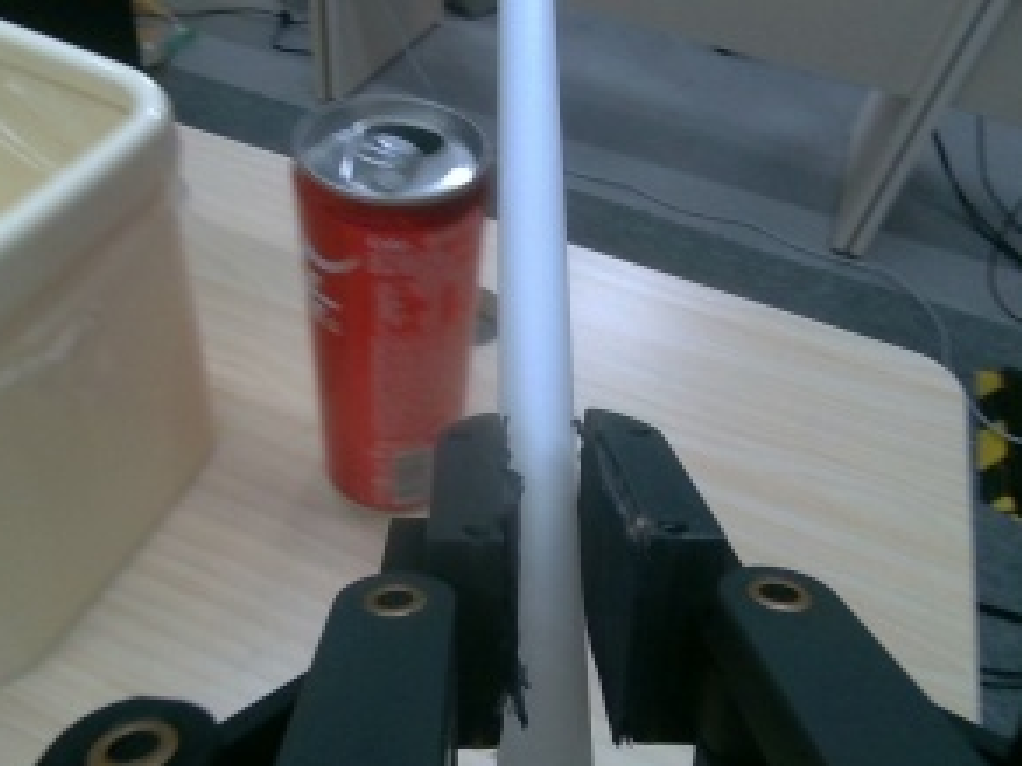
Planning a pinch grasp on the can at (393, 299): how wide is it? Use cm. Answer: 5 cm
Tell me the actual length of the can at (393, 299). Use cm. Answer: 15 cm
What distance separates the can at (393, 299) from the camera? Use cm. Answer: 22 cm
